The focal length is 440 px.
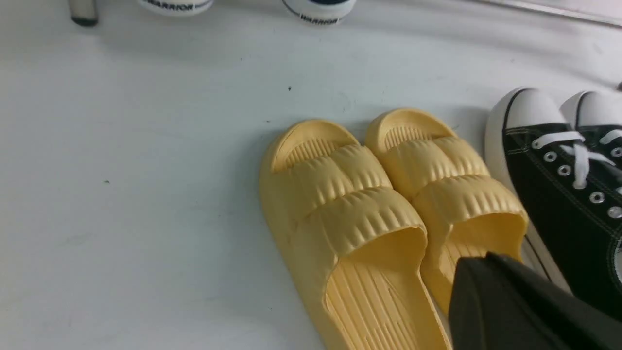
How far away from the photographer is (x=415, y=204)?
1.159ft

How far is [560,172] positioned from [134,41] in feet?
1.331

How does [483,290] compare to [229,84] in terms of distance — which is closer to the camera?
[483,290]

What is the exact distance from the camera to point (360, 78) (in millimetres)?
468

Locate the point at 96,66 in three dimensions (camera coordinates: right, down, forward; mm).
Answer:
(-190, -100, 388)

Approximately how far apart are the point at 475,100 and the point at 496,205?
19.6 centimetres

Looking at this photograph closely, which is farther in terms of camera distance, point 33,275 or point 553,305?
point 33,275

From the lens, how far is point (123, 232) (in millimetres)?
328

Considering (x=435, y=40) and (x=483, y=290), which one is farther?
(x=435, y=40)

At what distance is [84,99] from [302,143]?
0.185m

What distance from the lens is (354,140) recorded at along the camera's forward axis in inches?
15.74

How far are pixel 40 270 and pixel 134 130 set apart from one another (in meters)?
0.129

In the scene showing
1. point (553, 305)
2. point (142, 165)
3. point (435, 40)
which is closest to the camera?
point (553, 305)

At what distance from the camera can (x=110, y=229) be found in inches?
12.85

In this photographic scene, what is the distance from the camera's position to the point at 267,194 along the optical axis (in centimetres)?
35.4

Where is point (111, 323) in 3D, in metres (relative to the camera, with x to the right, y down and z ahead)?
(-0.136, 0.097, 0.297)

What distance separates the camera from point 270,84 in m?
0.431

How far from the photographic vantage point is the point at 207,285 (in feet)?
1.069

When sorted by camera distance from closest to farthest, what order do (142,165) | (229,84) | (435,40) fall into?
(142,165), (229,84), (435,40)

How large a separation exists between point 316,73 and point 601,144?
0.283 m

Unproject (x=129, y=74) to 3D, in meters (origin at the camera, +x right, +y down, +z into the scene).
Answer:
(-0.164, -0.094, 0.393)

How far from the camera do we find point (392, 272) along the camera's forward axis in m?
0.353

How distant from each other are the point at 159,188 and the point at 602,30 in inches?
25.89
